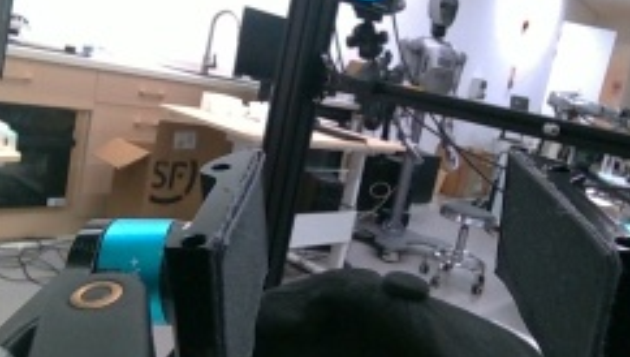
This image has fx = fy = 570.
**How far is the spot at (511, 95) from where the picture was taken (centimeters)?**
605cm

**Find the distance between the spot at (511, 95) and the spot at (391, 248). Measure in centimeters.**
341cm

**Looking at this photo, what's the depth of the spot at (196, 14) (centimeters)?**
352cm

**Does the camera see the spot at (430, 108) from a shorter distance than the spot at (29, 243)? Return a boolean.**
true

**How far is the spot at (316, 196) from me, looking through this camera (centimeters)?**
260cm

